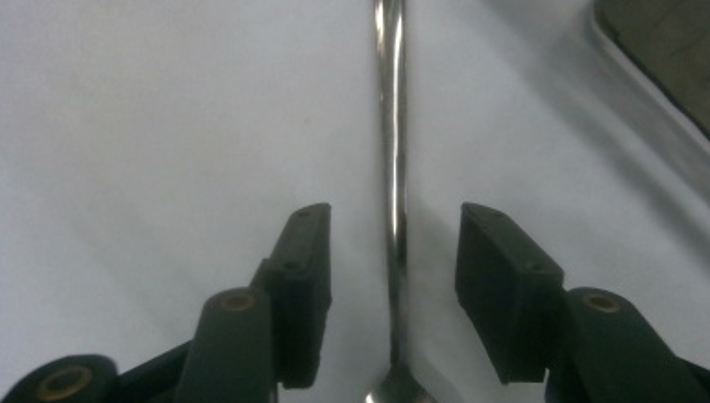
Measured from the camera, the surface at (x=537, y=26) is 12.5 centimetres away.
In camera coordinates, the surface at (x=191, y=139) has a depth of 13.5 centimetres.
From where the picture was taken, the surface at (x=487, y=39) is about 12.7 centimetres away.
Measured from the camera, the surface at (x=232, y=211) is 13.3 centimetres away.
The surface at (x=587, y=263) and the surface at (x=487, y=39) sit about 7.6 centimetres from each other.
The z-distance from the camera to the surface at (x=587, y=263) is 12.2 centimetres.
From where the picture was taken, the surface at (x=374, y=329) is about 12.8 centimetres away.
